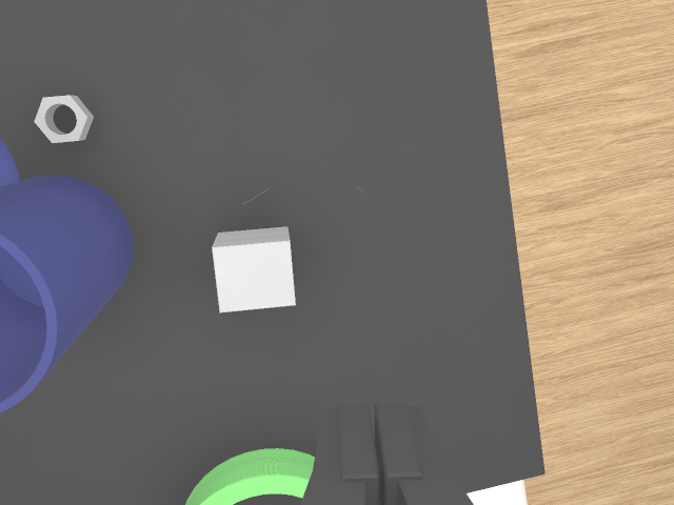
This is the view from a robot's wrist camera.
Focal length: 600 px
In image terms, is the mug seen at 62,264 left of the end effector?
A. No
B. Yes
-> B.
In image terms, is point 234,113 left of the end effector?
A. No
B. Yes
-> B.
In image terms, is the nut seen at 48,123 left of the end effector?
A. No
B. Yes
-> B.
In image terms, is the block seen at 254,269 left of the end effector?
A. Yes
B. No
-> A.
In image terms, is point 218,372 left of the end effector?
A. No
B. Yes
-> B.
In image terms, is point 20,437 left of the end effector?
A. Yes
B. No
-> A.
